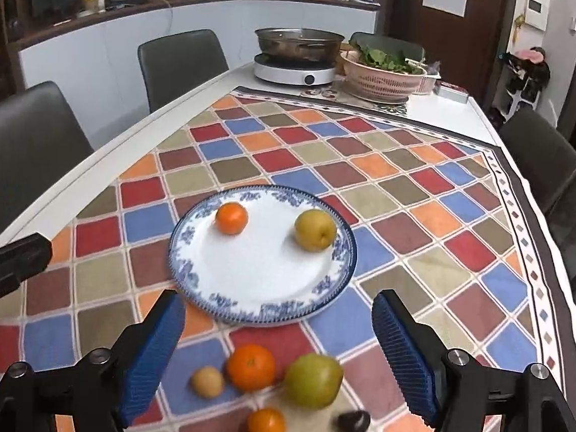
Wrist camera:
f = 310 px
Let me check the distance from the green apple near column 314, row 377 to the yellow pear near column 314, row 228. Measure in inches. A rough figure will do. ~7 inches
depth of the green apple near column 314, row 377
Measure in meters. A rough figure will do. I'd estimate 0.21 meters.
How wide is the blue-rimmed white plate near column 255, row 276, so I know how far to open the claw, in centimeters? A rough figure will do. Roughly 22 centimeters.
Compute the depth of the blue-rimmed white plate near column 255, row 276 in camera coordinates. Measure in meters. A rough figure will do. The depth is 0.34 meters.
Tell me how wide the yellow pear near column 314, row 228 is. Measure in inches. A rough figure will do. Best guess: 2 inches.
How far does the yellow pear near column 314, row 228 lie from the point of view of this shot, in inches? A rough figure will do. The yellow pear near column 314, row 228 sits about 14 inches away.
